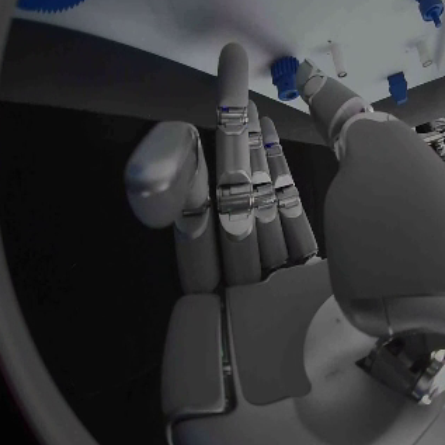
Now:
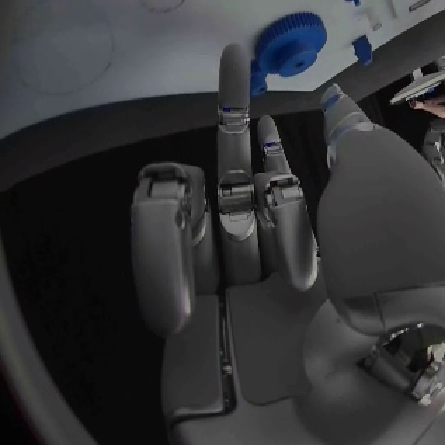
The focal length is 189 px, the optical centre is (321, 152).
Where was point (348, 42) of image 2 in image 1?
[384, 75]
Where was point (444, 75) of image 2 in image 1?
[436, 136]
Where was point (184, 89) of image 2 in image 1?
[193, 61]
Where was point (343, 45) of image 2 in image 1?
[378, 77]
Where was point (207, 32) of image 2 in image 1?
out of view
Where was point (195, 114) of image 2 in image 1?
[194, 107]
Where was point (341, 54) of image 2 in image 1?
[374, 86]
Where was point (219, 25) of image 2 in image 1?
out of view
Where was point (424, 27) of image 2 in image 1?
out of view
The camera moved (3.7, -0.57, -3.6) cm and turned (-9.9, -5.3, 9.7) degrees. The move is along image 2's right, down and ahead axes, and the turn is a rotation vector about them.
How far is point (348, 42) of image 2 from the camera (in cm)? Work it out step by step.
In image 1: (384, 75)
Lens distortion: too large to triangulate
Depth ≈ 20.0 cm
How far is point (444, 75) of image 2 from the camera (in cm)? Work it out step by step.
In image 1: (436, 136)
Lens distortion: too large to triangulate
Depth ≈ 121.4 cm
